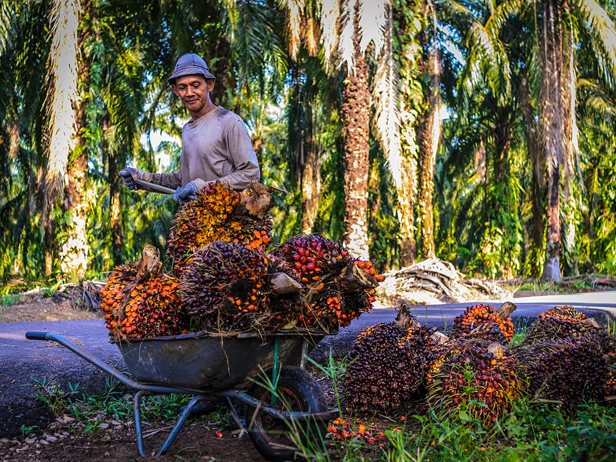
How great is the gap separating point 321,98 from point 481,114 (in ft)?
23.6

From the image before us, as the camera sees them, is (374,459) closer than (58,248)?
Yes

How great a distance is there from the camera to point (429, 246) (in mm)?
10311

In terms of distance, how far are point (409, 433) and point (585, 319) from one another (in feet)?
5.31

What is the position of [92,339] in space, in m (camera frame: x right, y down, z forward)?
(-1.88, 0.94, 4.44)

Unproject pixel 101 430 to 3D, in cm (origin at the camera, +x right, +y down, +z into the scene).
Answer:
(-112, 108, 277)

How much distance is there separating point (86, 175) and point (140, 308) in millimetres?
7393

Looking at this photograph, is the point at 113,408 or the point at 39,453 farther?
the point at 113,408

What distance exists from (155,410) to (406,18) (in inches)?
343

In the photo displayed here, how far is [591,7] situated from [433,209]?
8670 mm

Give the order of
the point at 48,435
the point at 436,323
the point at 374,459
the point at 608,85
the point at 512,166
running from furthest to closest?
the point at 512,166
the point at 608,85
the point at 436,323
the point at 48,435
the point at 374,459

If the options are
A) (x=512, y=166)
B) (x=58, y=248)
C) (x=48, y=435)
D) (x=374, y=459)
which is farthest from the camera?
(x=512, y=166)

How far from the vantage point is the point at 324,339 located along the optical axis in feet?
13.4

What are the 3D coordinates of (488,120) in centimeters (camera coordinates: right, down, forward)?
(545, -332, 1566)

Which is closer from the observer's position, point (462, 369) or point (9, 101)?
point (462, 369)

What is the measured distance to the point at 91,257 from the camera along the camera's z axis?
912cm

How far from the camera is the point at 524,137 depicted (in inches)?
628

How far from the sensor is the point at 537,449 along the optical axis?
1.99m

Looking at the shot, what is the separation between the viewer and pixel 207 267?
228 cm

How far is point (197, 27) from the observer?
11389 millimetres

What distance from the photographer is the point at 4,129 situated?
13499 millimetres

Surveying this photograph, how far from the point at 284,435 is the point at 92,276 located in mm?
7117

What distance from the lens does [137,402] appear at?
2404mm
